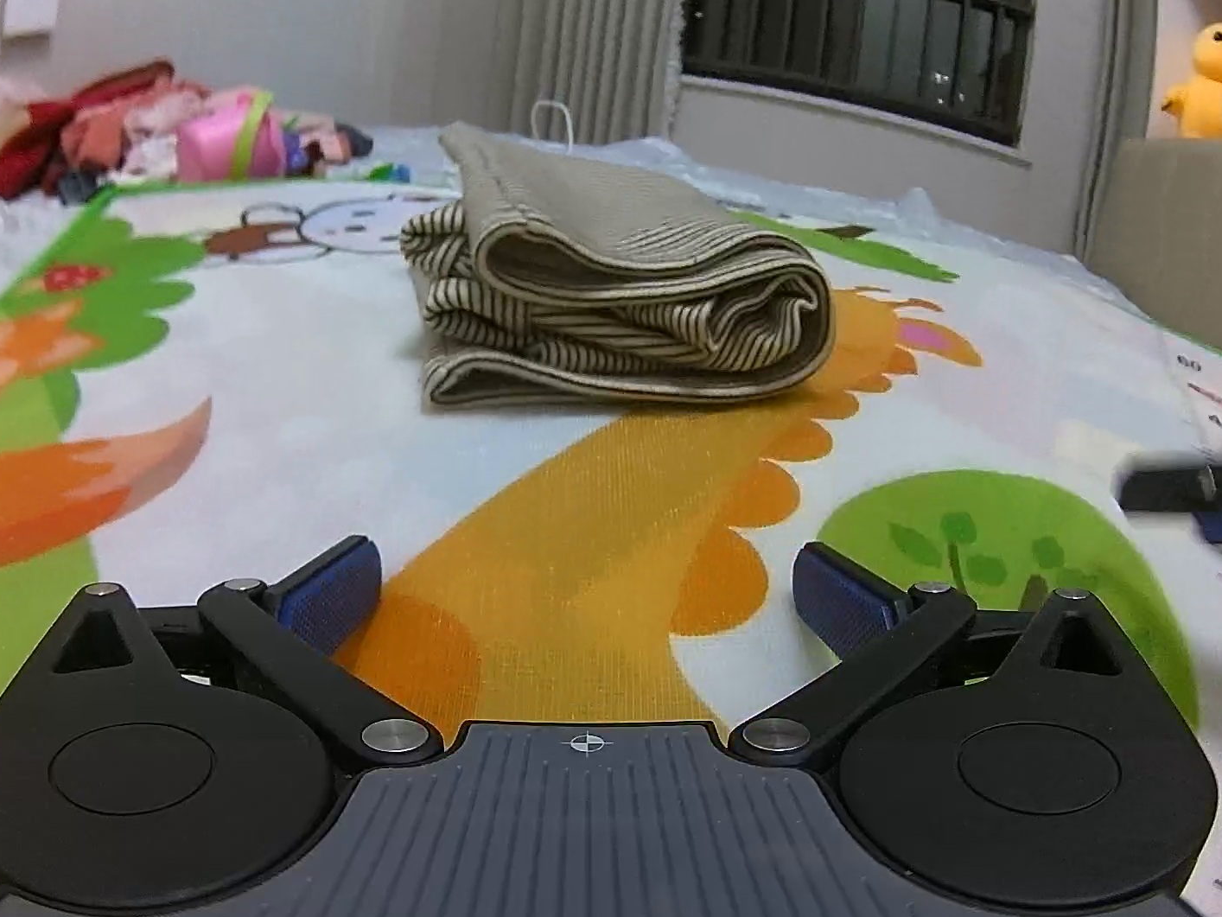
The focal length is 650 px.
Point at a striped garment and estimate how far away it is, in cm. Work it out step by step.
Position in the image: (570, 278)
Endpoints: (410, 265), (813, 260)
Size in the image = √((813 − 410)² + (265 − 260)²) = 403 px
Actual size ≈ 14.9 cm
Distance from the camera = focal length × actual size ÷ size in the image = 650 × 14.9 ÷ 403 = 24.0 cm
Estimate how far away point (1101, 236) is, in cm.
101.2
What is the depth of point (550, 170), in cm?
28.2
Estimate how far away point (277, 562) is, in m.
0.144
